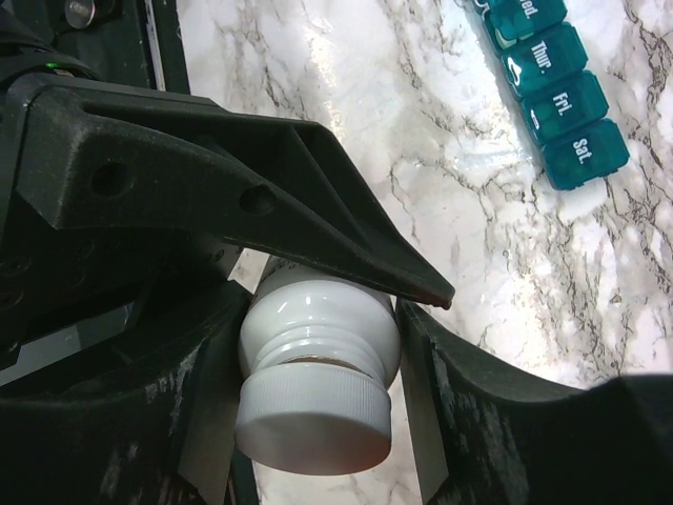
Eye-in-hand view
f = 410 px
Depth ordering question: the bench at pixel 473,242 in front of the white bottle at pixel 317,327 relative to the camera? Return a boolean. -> false
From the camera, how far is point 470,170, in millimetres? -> approx. 267 mm
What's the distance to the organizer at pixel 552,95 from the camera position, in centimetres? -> approx. 22.8 cm
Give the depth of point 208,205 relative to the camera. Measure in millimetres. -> approx. 95 mm
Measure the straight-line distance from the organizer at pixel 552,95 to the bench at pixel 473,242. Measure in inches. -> approx. 3.8 in
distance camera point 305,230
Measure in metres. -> approx. 0.111 m
